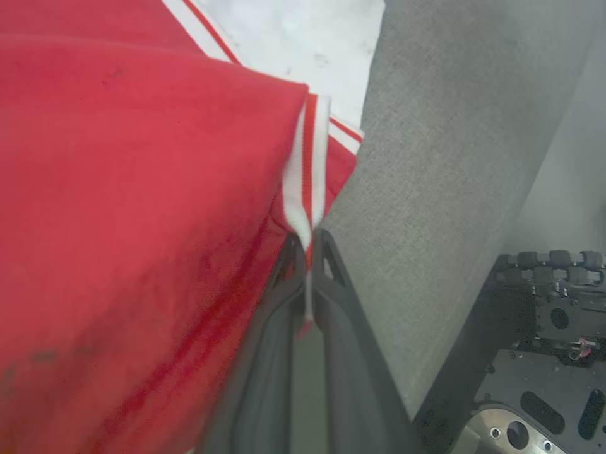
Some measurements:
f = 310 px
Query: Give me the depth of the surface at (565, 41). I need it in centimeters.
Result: Around 23.4 cm
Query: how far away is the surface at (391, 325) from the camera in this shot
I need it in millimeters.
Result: Around 166 mm
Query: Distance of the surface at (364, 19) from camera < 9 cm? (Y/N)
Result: N
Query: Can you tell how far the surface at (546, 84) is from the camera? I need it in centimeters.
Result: Around 21.9 cm
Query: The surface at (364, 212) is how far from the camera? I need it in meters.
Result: Around 0.164 m
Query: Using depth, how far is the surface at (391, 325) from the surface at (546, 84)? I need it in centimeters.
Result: Around 22.2 cm
